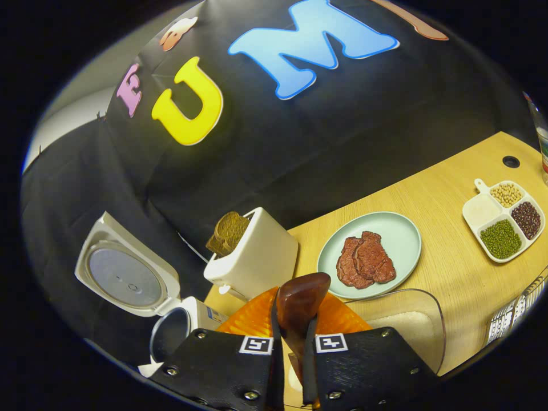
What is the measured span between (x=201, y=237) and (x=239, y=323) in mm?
677

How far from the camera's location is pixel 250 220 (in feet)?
1.412

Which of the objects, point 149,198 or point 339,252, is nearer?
point 339,252

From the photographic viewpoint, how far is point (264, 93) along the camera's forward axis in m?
0.345

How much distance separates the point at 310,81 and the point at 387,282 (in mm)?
451

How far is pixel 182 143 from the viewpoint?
0.498m

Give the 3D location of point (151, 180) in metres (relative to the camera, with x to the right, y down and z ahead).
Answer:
(-0.504, -0.115, 0.619)

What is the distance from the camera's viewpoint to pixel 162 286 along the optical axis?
0.924 ft

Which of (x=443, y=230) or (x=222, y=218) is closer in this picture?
(x=443, y=230)

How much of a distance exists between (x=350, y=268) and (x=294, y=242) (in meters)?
0.180

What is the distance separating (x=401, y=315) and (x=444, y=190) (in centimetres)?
28.5

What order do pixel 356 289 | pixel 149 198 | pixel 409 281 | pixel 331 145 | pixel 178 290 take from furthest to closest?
pixel 149 198 → pixel 331 145 → pixel 178 290 → pixel 356 289 → pixel 409 281

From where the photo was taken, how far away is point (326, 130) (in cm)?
35.2

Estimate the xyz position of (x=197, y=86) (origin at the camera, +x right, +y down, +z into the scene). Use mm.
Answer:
(-228, -378, 376)

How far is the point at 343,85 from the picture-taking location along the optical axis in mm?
274

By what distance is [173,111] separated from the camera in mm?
442

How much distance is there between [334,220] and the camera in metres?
0.453

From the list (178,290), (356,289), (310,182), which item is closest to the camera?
(356,289)

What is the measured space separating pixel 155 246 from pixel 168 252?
0.075 m

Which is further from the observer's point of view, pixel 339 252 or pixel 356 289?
pixel 339 252

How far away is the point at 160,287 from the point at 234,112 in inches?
18.88

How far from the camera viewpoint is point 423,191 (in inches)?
11.70

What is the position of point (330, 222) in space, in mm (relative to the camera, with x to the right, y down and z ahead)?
(147, 50, 456)
